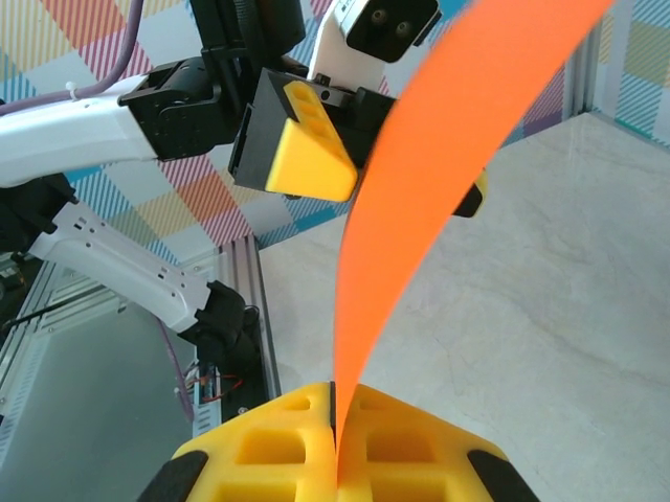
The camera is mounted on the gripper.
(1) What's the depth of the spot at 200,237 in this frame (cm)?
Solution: 85.4 centimeters
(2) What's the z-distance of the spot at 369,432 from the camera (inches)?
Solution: 2.8 inches
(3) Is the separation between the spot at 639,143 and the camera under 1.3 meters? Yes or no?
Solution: yes
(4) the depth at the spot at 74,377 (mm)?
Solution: 730 millimeters
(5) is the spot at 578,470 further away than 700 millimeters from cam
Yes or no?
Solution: no
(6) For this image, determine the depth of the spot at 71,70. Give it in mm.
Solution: 620 millimeters
